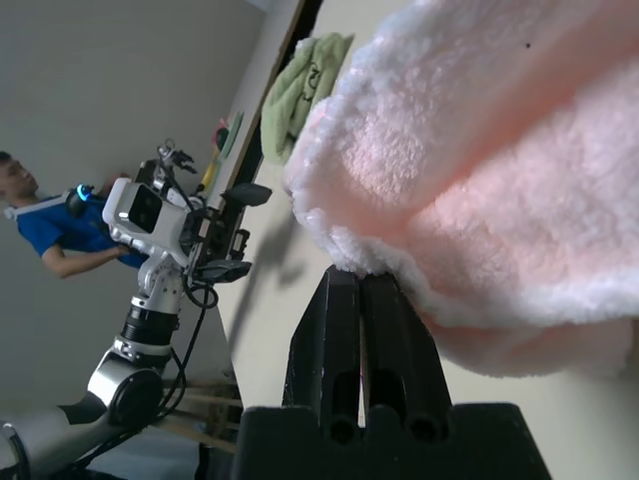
Q: depth from camera for the spot at (169, 44)
Use meters. Just the number.
A: 1.65
Q: For this image, determine the depth of the spot at (88, 324). Use meters. Just the number.
A: 1.80
Q: the spot at (477, 422) vs the spot at (87, 304), which is further away
A: spot at (87, 304)
Q: The spot at (201, 59): more than 1.1 m from the lens or not?
A: Yep
Q: Please give distance of the spot at (87, 304) from the spot at (499, 238). Use meters. Just the number.
A: 2.02
Q: Estimate the distance between the camera and the spot at (499, 238). Use meters. Just the number.
A: 0.10
Q: what is distance of the spot at (441, 295) to the camera
Use meters. Just the number.
A: 0.11
